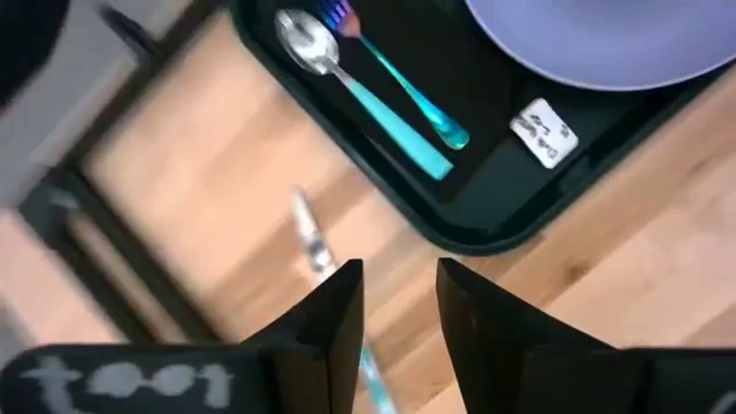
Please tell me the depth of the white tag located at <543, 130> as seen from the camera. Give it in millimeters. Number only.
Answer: 314
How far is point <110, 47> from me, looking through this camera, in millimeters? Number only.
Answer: 376
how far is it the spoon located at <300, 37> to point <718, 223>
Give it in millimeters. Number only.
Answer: 388
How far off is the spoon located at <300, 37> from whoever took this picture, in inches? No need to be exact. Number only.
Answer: 13
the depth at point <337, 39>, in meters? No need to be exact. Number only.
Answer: 0.34
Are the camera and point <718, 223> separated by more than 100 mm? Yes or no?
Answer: yes
